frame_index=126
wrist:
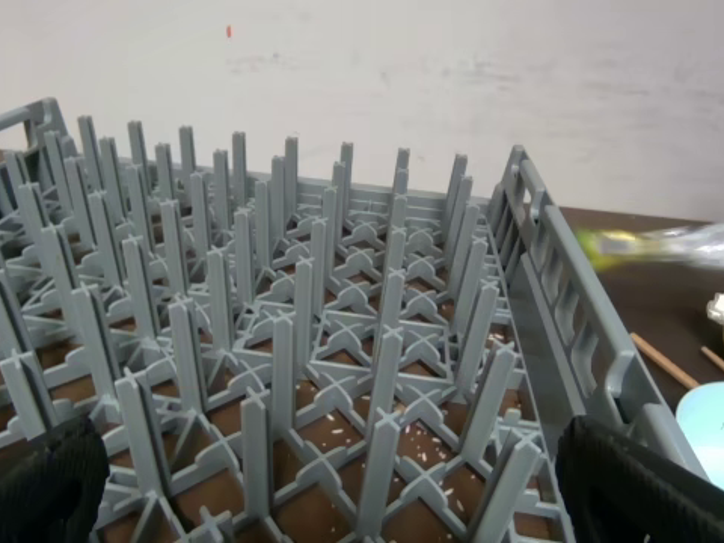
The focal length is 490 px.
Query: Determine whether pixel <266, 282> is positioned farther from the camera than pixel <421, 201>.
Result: no
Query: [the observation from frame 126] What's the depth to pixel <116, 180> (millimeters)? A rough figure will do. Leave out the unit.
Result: 443
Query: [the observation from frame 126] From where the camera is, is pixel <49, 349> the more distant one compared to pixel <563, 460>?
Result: yes
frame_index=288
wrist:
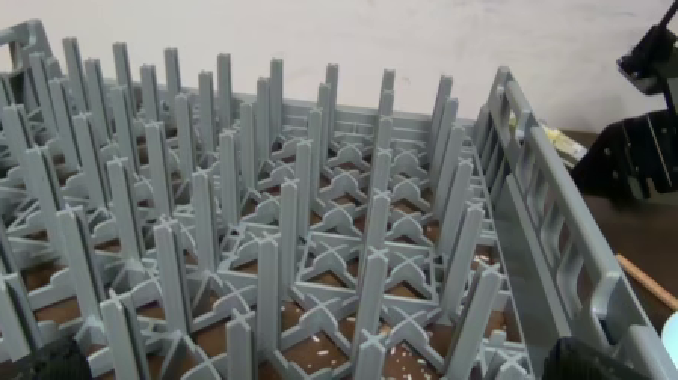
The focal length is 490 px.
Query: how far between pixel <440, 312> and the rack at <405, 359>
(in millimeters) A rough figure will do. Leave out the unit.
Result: 42
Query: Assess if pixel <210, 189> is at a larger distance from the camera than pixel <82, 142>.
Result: no
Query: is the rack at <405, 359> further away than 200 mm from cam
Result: yes
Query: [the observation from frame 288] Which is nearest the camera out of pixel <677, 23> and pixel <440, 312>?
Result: pixel <440, 312>
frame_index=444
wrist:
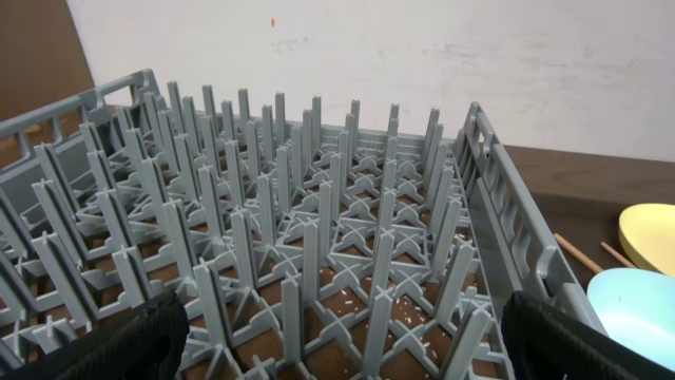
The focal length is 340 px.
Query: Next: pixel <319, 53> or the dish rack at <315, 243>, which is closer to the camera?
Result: dish rack at <315, 243>
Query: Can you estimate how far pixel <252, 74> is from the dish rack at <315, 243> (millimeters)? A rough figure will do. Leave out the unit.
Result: 426
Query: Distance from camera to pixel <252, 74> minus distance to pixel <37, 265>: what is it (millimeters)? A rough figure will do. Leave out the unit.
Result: 286
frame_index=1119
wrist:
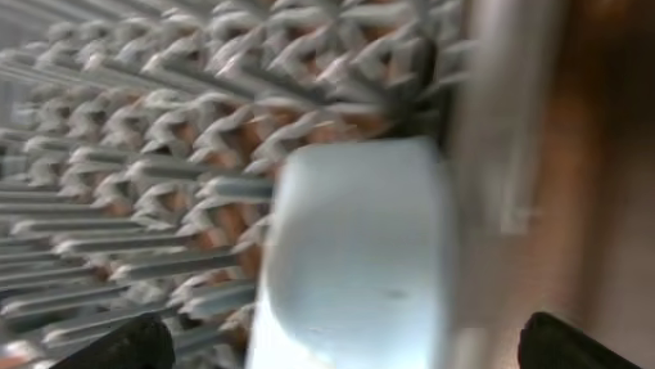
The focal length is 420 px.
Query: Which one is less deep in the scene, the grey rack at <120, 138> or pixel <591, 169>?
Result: pixel <591, 169>
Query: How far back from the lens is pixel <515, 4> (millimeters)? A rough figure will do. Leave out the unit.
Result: 153
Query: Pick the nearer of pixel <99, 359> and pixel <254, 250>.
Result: pixel <99, 359>
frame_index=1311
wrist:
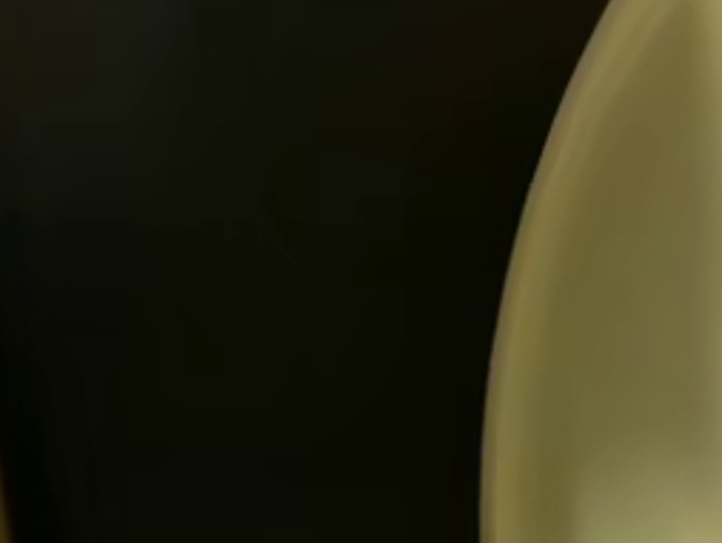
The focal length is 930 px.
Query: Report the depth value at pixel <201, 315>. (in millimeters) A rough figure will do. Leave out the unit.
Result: 102
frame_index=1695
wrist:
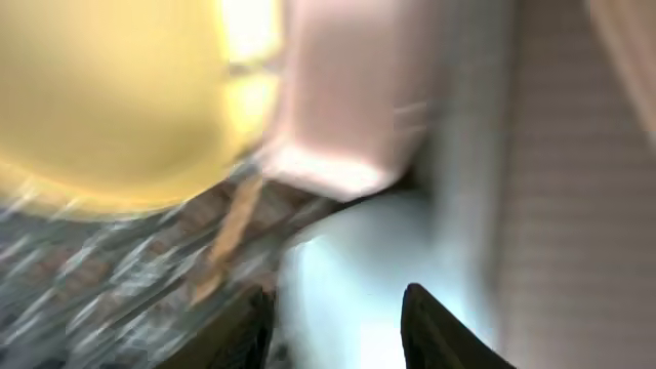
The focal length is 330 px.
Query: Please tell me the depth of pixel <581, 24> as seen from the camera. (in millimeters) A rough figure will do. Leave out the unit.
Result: 212
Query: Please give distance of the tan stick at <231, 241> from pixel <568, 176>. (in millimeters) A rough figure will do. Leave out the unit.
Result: 249
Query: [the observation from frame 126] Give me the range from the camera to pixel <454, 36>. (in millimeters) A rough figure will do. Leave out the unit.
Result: 521
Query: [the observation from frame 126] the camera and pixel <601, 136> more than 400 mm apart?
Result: yes
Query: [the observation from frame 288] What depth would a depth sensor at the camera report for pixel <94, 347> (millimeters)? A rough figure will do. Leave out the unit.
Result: 265
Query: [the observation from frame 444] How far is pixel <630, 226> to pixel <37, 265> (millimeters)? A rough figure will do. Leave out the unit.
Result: 603
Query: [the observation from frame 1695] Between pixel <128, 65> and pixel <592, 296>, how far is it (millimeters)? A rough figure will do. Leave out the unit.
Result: 335
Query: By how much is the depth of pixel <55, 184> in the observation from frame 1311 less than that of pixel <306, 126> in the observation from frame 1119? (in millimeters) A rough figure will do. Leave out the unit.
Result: 150
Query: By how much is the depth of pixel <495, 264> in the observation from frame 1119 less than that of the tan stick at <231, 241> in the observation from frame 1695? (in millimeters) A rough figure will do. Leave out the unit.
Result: 85
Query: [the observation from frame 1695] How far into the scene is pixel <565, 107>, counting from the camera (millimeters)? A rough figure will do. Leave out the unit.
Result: 221
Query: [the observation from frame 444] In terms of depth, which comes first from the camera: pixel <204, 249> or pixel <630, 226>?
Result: pixel <204, 249>
